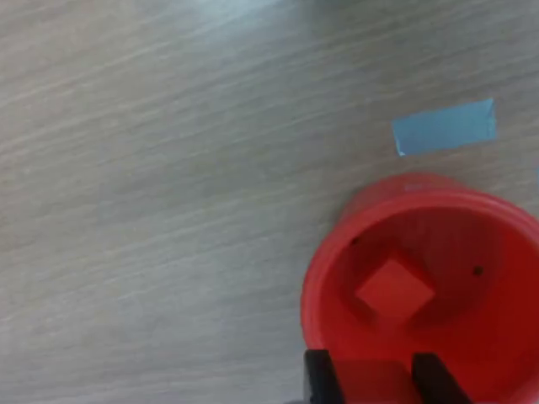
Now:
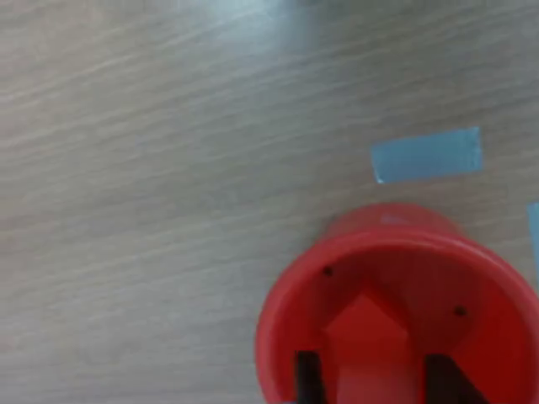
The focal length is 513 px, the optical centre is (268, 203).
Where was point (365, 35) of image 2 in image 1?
[385, 16]
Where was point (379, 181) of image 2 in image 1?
[400, 153]
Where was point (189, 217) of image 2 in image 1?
[219, 196]
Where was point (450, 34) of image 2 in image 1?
[465, 12]
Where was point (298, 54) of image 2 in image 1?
[321, 36]
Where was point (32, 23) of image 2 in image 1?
[61, 14]
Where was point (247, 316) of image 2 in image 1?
[277, 287]
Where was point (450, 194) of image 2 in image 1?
[467, 163]
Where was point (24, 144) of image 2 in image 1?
[56, 132]
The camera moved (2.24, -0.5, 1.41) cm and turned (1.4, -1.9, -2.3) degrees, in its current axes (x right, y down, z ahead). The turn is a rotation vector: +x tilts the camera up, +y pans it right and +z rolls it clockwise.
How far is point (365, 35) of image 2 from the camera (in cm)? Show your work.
Match in image 1: (385, 16)
Lens distortion: small
With the camera's turn undone = (385, 16) rotated by (-1.4, 1.9, 2.3) degrees = (409, 34)
Disparity in x = 409 - 365 = 44 px
Pixels from centre = 409 - 268 = 141 px
Depth = (focal length * move right - pixels from centre * move ahead) / disparity = (513 * 2.24 - 141 * 1.41) / 44 = (1149.12 - 198.81) / 44 = 950.31 / 44 = 21.6 cm
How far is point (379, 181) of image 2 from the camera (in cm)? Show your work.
Match in image 1: (400, 153)
Lens distortion: small
With the camera's turn undone = (400, 153) rotated by (-1.4, 1.9, 2.3) degrees = (420, 171)
Disparity in x = 420 - 379 = 41 px
Pixels from centre = 420 - 268 = 152 px
Depth = (focal length * move right - pixels from centre * move ahead) / disparity = (513 * 2.24 - 152 * 1.41) / 41 = (1149.12 - 214.32) / 41 = 934.8 / 41 = 22.8 cm
